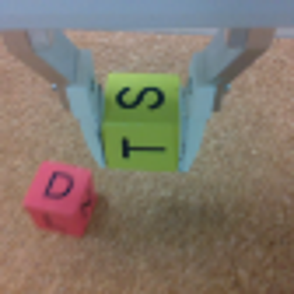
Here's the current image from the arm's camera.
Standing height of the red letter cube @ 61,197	1.5 in
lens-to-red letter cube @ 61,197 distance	9.2 in
